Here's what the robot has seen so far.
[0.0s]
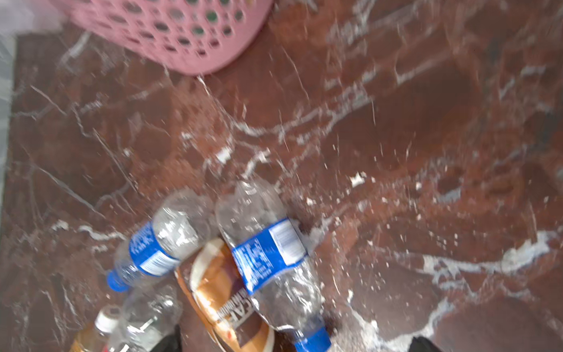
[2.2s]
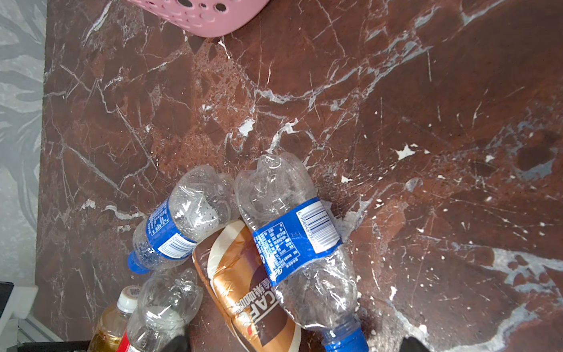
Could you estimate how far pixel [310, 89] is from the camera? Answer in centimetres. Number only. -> 24.9
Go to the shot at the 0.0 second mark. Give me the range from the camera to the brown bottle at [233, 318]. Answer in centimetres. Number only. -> 23.0
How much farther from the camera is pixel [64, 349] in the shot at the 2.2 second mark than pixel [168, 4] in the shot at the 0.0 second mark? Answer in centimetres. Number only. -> 10.4
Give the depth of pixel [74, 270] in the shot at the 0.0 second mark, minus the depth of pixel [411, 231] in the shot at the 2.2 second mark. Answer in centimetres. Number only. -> 23.5
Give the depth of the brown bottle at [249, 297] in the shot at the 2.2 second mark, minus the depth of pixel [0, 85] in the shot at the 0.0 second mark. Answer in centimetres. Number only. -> -42.1
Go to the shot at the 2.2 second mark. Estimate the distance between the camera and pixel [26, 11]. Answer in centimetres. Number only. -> 62.6
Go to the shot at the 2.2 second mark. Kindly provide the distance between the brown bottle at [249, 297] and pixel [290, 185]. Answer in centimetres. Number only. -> 8.6
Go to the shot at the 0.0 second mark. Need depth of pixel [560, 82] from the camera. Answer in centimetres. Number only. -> 19.2
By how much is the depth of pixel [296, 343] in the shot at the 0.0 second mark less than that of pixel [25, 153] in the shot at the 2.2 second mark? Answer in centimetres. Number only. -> 39.3
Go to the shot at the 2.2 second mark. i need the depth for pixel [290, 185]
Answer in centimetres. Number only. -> 21.0
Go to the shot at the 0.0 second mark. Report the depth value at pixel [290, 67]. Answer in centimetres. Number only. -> 29.4
